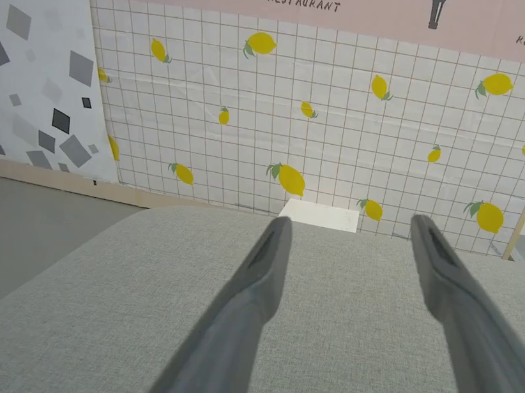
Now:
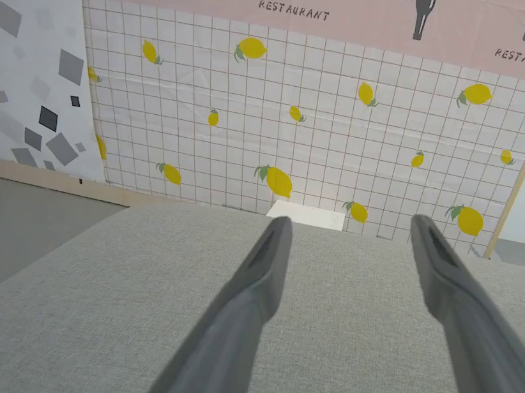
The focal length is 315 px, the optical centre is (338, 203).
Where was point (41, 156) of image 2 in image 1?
[55, 158]
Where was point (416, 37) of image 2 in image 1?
[432, 26]
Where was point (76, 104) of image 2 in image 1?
[88, 105]
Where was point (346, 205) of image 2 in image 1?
[360, 202]
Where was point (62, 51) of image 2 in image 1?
[72, 53]
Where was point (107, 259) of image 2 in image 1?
[115, 269]
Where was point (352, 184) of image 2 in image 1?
[367, 181]
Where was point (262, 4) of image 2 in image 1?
out of view
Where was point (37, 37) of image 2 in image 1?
[47, 40]
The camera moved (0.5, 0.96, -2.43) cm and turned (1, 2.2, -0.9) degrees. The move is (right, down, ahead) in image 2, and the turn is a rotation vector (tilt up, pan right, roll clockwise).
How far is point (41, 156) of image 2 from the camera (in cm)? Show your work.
In image 1: (55, 158)
Lens distortion: too large to triangulate
Depth ≈ 103.6 cm
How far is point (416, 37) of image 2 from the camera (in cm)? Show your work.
In image 1: (432, 26)
Lens distortion: small
With the camera's turn undone = (432, 26) rotated by (-1, -2.2, 0.9) degrees = (421, 36)
Parallax in x = 421 − 416 = 5 px, too small to triangulate
Depth ≈ 77.8 cm
